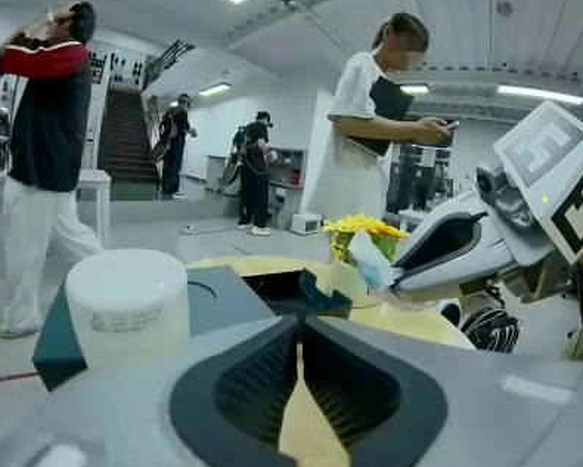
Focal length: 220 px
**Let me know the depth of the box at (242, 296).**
11 in.

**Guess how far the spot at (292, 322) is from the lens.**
4 in.

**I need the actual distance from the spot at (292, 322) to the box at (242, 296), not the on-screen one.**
8 in.

